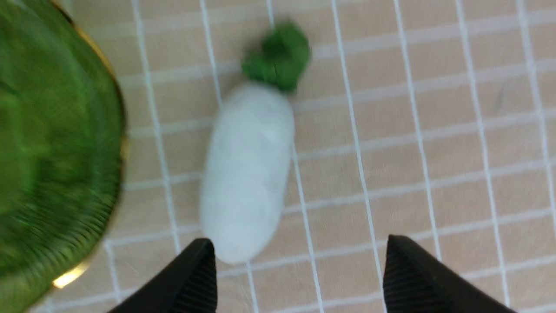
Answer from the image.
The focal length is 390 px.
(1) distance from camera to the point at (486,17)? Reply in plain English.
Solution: I'd estimate 277mm.
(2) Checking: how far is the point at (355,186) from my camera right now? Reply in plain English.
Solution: It's roughly 277mm from the lens.
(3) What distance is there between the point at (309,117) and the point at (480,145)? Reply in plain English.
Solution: Estimated: 124mm.
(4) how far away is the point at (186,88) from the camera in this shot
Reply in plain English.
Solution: The depth is 261mm.
